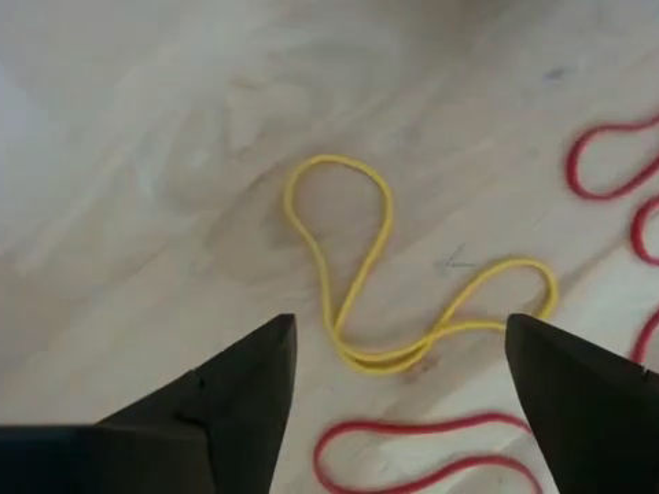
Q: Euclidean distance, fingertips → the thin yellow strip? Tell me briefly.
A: The distance from the fingertips to the thin yellow strip is 59 millimeters.
